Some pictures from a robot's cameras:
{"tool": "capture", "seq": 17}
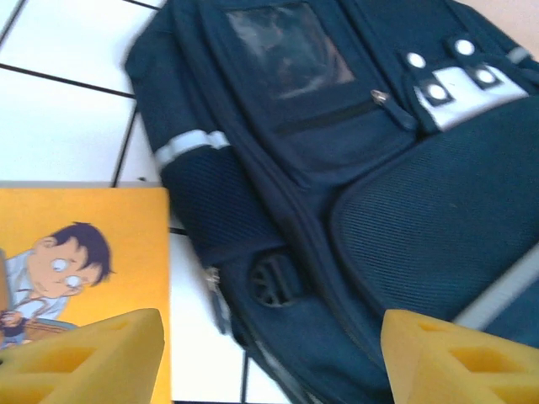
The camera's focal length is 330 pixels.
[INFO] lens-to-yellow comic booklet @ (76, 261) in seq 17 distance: 18.2 cm.
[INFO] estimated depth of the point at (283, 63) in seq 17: 23.7 cm.
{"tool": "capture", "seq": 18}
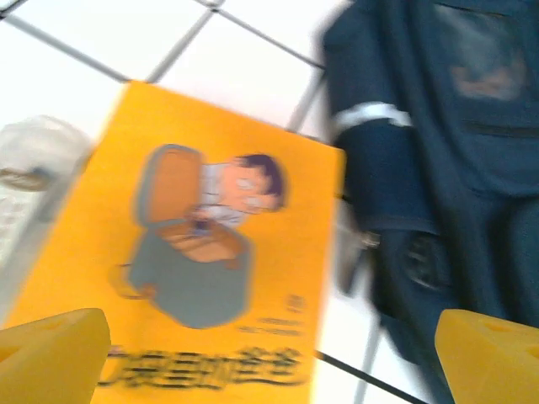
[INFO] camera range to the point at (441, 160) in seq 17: 24.1 cm.
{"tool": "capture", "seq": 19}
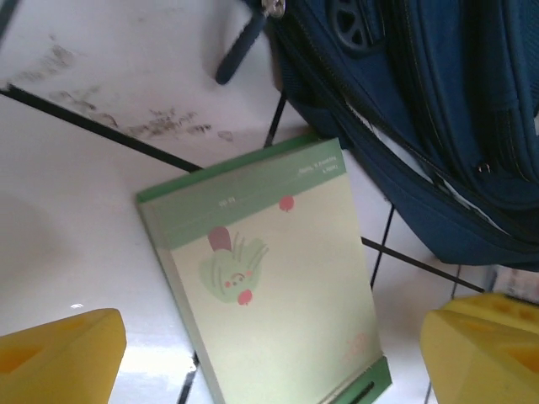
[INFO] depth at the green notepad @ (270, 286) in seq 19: 13.9 cm.
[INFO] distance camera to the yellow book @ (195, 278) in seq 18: 16.9 cm.
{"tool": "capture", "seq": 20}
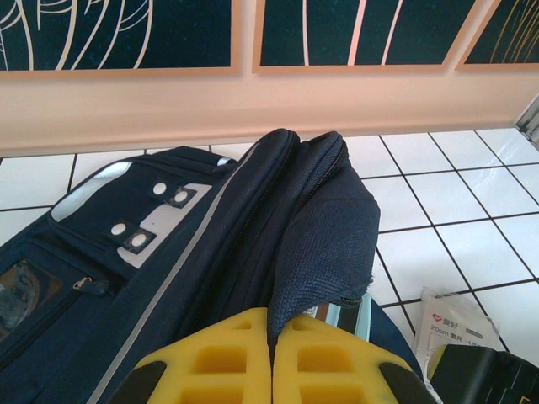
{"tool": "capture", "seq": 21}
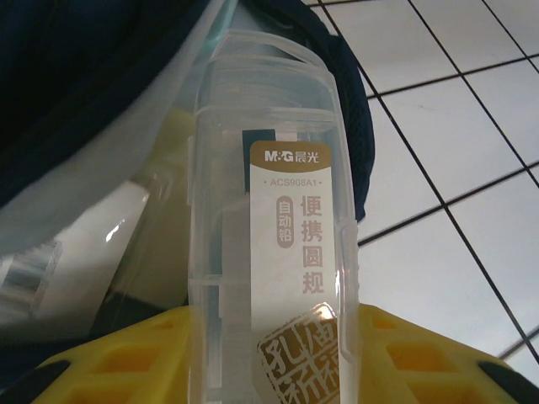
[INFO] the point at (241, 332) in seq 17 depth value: 19.7 cm.
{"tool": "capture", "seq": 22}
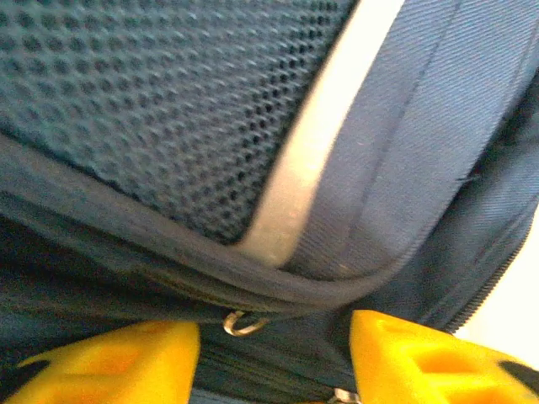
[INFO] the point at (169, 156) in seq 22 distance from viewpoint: 6.1 cm.
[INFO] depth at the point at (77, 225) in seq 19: 11.2 cm.
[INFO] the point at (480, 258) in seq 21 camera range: 23.0 cm.
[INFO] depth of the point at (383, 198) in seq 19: 20.0 cm.
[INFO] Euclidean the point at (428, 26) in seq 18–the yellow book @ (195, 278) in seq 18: 23.7 cm.
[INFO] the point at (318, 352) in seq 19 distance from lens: 15.8 cm.
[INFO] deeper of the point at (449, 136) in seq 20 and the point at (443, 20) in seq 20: The point at (449, 136) in seq 20.
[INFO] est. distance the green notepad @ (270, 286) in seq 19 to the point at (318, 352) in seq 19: 4.7 cm.
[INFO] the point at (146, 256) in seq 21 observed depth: 15.5 cm.
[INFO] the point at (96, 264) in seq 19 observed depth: 11.7 cm.
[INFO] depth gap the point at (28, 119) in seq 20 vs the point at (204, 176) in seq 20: 7.7 cm.
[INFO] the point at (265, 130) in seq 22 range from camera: 6.8 cm.
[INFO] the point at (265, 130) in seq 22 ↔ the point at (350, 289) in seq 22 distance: 4.5 cm.
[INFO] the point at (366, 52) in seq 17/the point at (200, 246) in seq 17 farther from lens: The point at (366, 52) in seq 17.
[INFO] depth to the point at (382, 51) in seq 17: 27.1 cm.
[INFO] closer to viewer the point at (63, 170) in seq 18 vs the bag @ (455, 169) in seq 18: The point at (63, 170) in seq 18.
